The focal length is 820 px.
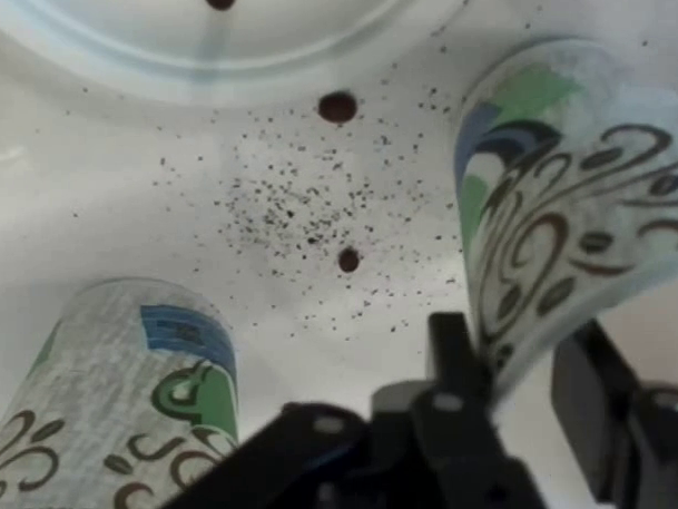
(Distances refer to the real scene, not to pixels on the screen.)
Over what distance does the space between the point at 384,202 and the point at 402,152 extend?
0.69 inches

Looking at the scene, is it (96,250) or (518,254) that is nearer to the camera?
(518,254)

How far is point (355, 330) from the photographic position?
27.6 cm

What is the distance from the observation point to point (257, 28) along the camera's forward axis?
21.0 cm

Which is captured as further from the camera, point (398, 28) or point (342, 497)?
point (398, 28)

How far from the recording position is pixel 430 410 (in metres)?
0.13

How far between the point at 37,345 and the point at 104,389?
0.07 metres

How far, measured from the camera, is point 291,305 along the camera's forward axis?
26.8 centimetres

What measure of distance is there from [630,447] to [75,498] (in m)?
0.12

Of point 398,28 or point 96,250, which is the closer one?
point 398,28

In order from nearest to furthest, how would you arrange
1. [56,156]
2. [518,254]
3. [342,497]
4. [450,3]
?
[342,497]
[518,254]
[450,3]
[56,156]

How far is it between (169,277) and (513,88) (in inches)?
4.83

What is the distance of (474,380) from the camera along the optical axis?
0.14m

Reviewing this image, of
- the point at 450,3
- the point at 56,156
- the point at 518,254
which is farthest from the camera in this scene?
the point at 56,156

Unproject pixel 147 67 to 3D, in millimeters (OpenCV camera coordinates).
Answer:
(-47, -46, 207)

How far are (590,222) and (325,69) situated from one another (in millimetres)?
92

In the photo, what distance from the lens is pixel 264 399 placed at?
0.965 feet

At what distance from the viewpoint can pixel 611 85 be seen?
0.18 meters

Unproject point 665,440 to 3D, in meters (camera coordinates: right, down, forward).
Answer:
(0.048, 0.028, 0.119)

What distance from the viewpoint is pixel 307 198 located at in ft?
0.80

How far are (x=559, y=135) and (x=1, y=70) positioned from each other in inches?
5.69

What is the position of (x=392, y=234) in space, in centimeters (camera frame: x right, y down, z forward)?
(1.7, -0.6, 25.2)

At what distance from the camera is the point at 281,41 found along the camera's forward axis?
0.691ft
